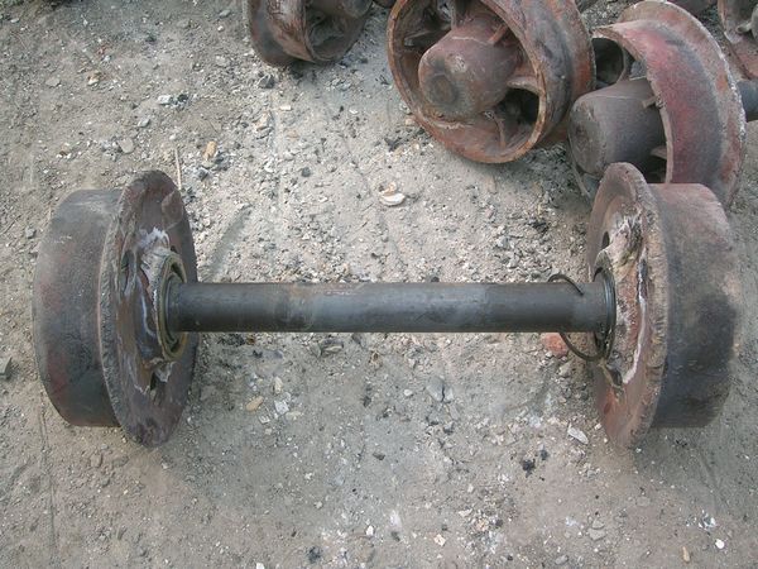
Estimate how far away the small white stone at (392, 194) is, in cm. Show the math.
Edge pixels: (379, 201), (398, 185)
Real size ≈ 4.0 cm
Size in pixels = √((398 − 379)² + (201 − 185)²) = 25 px
Focal length ≈ 770 px
Distance = focal length × real size ÷ size in pixels = 770 × 4.0 ÷ 25 = 123.2 cm
